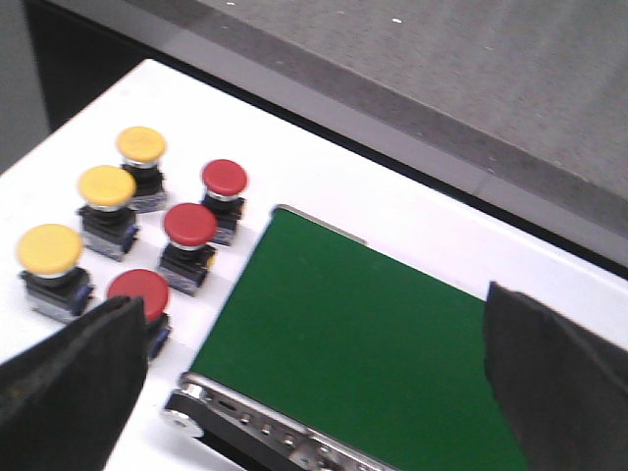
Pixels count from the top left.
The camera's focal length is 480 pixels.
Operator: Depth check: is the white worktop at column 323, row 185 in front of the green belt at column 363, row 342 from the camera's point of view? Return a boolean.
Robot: false
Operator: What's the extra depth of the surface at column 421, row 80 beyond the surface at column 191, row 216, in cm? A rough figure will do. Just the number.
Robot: 17
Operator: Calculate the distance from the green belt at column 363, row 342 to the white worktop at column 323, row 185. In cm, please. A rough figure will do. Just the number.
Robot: 22
